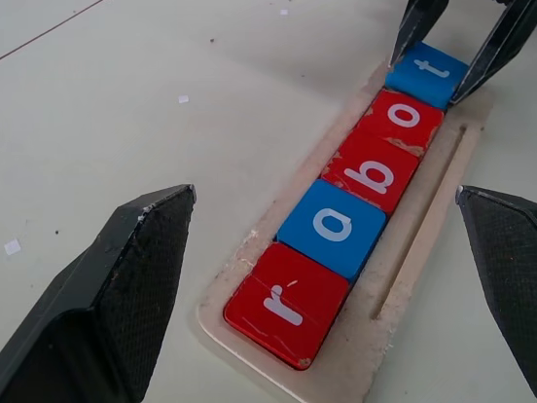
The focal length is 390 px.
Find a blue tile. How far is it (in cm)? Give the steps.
Position in the image: (332, 227)
Opposite edges: (297, 206), (371, 249)
Span in pixels = √((371 - 297)² + (249 - 206)²) = 86 px
Physical span ≈ 3.2 cm
Distance = focal length × physical span / span in pixels = 390 × 3.2 / 86 = 14.5 cm
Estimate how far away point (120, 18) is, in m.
0.229
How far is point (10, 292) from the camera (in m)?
0.133
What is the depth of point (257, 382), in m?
0.121
